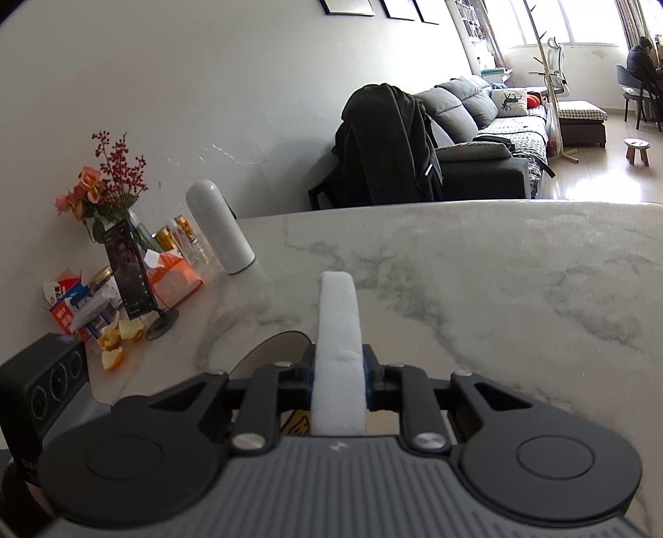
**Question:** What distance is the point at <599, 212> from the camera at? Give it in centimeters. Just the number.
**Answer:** 30.2

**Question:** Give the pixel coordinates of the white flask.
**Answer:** <219, 228>

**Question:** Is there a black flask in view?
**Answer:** No.

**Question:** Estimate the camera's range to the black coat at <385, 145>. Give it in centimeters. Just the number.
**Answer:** 97.6

